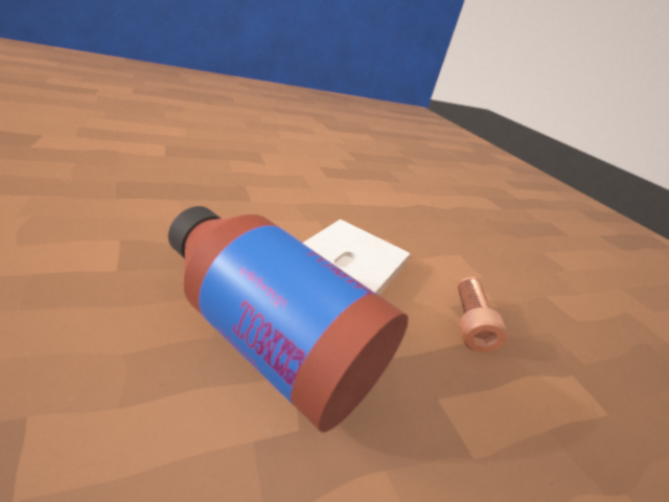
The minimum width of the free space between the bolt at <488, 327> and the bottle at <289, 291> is 0.059 m.
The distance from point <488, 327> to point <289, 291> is 0.127 m.
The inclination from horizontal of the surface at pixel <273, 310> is 49°.
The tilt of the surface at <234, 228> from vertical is 75°.
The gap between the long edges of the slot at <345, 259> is 0.011 m.
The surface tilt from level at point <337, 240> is 0°.
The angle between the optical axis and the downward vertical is 58°.
